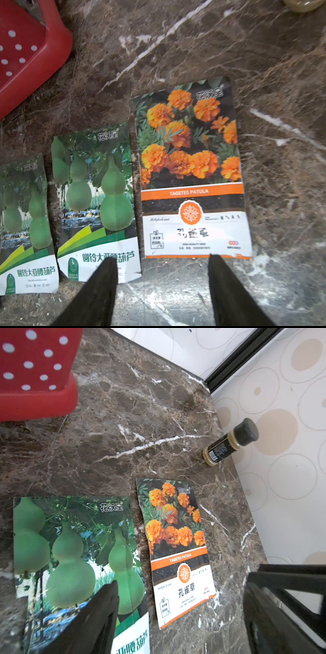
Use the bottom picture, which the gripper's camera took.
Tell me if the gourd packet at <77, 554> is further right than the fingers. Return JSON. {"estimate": false}
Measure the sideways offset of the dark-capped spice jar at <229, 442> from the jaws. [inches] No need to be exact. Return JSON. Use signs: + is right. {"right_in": 4}
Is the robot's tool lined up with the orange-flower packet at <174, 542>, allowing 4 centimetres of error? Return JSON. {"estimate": false}
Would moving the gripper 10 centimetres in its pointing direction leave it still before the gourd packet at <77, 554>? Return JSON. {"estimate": false}
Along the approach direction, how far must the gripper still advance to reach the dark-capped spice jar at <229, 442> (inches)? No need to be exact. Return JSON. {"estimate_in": 11}
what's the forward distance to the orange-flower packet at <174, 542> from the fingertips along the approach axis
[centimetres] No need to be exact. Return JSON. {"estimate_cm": 14}
